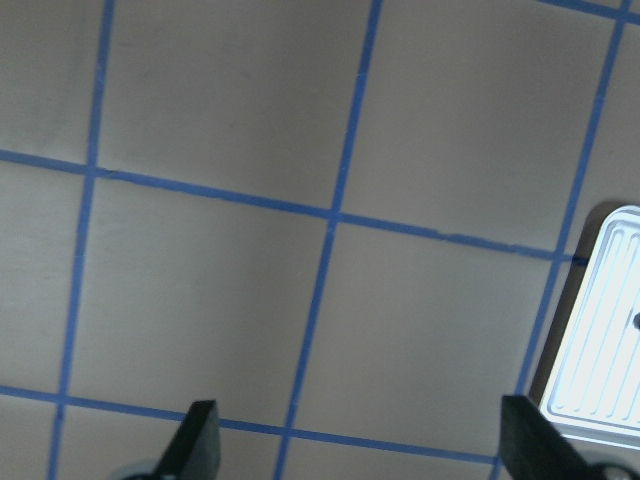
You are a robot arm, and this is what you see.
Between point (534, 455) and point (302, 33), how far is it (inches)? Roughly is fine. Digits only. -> 16
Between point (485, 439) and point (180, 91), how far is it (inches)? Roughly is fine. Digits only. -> 19
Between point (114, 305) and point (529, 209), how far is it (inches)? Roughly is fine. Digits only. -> 17
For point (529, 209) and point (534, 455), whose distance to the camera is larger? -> point (529, 209)
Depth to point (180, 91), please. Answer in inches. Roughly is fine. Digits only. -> 17
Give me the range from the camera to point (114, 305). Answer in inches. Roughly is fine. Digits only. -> 18
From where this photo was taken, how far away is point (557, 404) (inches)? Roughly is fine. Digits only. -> 20
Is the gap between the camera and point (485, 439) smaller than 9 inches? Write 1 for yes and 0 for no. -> 0
